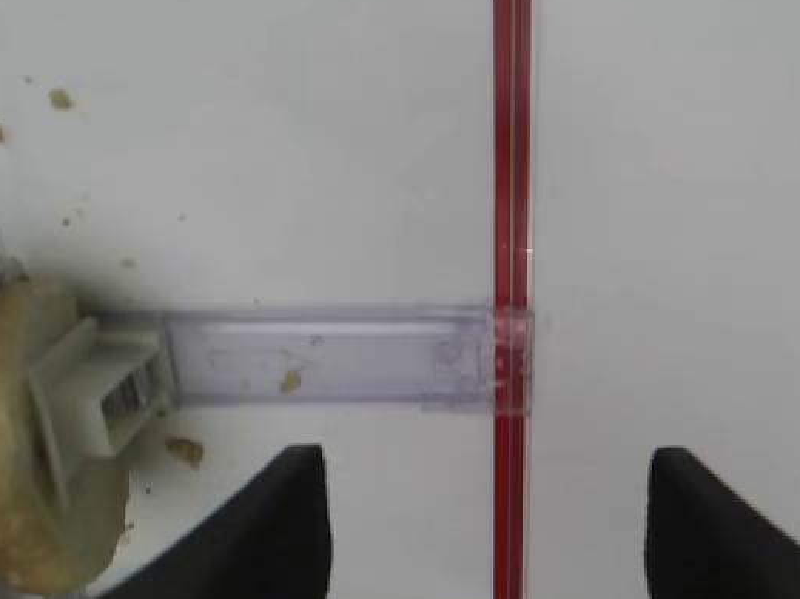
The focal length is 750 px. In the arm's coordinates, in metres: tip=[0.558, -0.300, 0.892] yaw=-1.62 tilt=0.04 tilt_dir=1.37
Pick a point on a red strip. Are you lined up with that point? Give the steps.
Red strip: at (514, 184)
Spot straight below the gripper: (503, 261)
Offset right in the image ≈ 0.003 m
Offset up in the image ≈ 0.025 m
Image right, in the arm's axes = (cos(yaw), sin(yaw)) = (cos(-1.62), sin(-1.62)) = (-0.049, -0.999)
Image up, in the arm's axes = (-sin(yaw), cos(yaw)) = (0.999, -0.049)
Move = offset right × image right + offset up × image up = 0.003 × (-0.049, -0.999) + 0.025 × (0.999, -0.049) = (0.025, -0.004) m
Goal = tip + move = (0.558, -0.300) + (0.025, -0.004) = (0.583, -0.304) m
Length of the move = √(0.025² + (-0.004)²) = 0.025 m
Lined up (within 0.02 m)? 0.025 ≥ 0.02, so no
